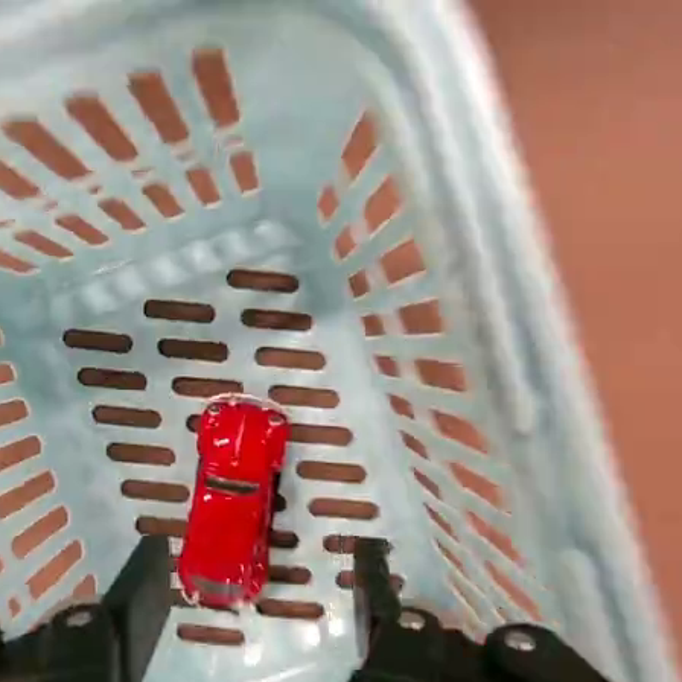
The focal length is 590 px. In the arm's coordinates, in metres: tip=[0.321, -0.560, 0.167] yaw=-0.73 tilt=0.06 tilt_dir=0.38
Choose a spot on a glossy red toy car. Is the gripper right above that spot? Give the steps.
Glossy red toy car: at (236, 501)
Going straight down, the gripper lands at: (275, 459)
Gap right in the image ≈ -0.018 m
Gap up in the image ≈ -0.019 m
Image right, in the arm's axes = (cos(yaw), sin(yaw)) = (cos(-0.73), sin(-0.73)) = (0.745, -0.667)
Image up, in the arm's axes = (-sin(yaw), cos(yaw)) = (0.667, 0.745)
Move = gap right × image right + gap up × image up = -0.018 × (0.745, -0.667) + (-0.019) × (0.667, 0.745) = (-0.026, -0.002) m
New position = tip + move = (0.321, -0.560) + (-0.026, -0.002) = (0.295, -0.562) m
Length of the move = √((-0.026)² + (-0.002)²) = 0.026 m
Lined up (within 0.02 m)? 0.026 ≥ 0.02, so no
